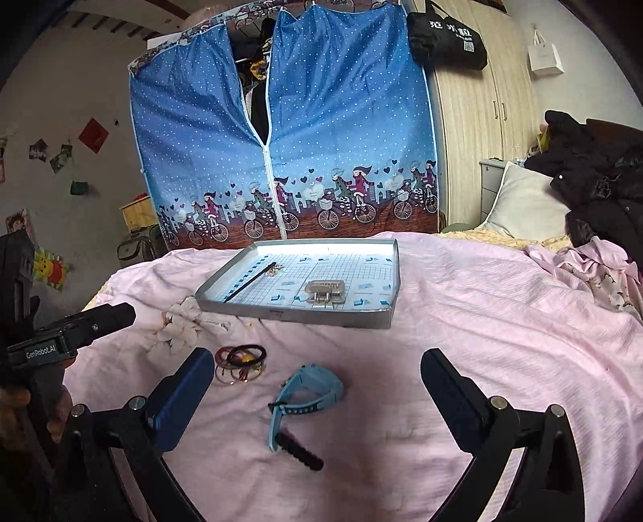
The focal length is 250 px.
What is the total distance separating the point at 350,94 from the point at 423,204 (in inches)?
24.52

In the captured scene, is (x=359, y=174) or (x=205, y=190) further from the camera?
(x=205, y=190)

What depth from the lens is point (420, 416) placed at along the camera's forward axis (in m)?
0.202

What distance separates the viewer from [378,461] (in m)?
0.170

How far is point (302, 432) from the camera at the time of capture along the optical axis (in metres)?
0.214

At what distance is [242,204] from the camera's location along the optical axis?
1.111 meters

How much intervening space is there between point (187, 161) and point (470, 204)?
1.475 metres

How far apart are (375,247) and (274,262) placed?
0.221 meters

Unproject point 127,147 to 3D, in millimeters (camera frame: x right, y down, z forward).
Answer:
(-1943, -1351, 1687)

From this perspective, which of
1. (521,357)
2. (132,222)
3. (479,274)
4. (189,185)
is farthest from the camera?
(132,222)

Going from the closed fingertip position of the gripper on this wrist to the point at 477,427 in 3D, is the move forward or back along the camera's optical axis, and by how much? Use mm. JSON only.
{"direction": "back", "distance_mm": 75}

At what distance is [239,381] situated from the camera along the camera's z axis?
0.286 meters

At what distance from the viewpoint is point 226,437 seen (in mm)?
204

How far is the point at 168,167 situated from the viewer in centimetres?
103.6

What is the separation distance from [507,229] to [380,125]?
0.661 meters

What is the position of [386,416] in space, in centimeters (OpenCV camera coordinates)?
(6.9, 13.6, 21.1)

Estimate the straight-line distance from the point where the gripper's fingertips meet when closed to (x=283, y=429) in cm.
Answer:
15.2

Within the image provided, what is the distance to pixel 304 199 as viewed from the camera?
42.26 inches

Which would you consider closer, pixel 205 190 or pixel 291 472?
pixel 291 472

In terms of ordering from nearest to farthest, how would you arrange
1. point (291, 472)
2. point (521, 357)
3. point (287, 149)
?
1. point (291, 472)
2. point (521, 357)
3. point (287, 149)

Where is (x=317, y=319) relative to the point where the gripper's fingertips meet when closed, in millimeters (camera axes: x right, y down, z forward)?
(-1, 20, 216)

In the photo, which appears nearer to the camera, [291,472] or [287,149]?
[291,472]

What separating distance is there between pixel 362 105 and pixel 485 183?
714 mm

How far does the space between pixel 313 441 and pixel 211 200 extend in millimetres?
1186

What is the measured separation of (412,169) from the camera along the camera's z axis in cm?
98.4

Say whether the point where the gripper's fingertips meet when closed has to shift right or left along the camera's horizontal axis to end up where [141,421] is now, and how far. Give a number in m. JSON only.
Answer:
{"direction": "left", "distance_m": 0.055}

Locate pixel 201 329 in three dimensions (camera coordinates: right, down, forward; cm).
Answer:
(-19.2, 8.3, 37.3)
